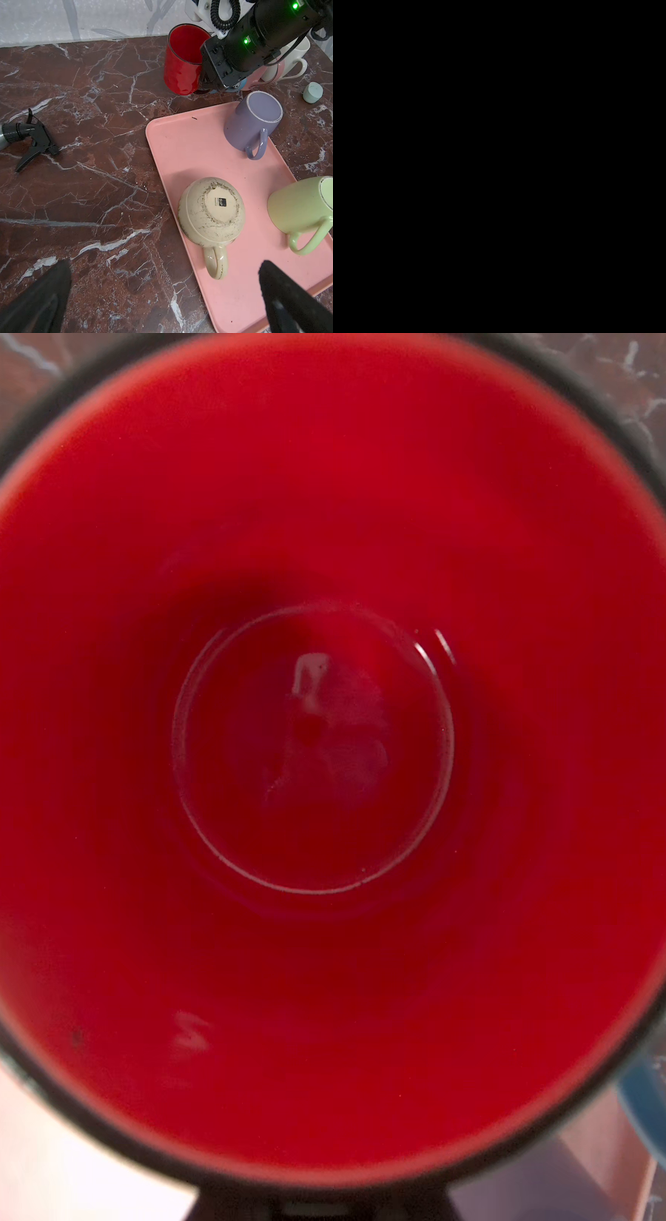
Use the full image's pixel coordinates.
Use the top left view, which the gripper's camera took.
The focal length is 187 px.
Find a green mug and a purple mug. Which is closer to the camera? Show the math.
Green mug: at (308, 208), depth ≈ 28.8 cm
Purple mug: at (252, 124), depth ≈ 35.2 cm
Comparison: 28.8 < 35.2
Answer: green mug
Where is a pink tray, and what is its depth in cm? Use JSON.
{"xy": [189, 150], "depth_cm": 39.4}
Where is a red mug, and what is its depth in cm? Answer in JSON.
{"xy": [183, 65], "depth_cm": 33.3}
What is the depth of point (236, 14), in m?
0.25
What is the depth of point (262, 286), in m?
0.09
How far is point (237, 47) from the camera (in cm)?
24.1
